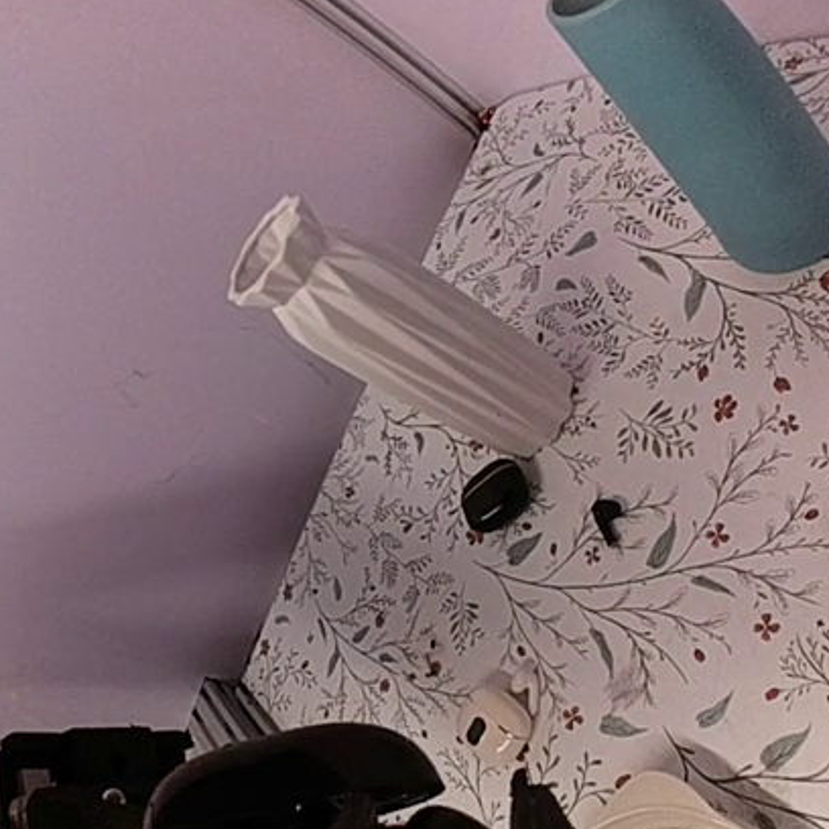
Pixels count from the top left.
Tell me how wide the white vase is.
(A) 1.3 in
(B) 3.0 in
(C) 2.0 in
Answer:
(B) 3.0 in
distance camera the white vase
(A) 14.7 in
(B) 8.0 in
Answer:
(A) 14.7 in
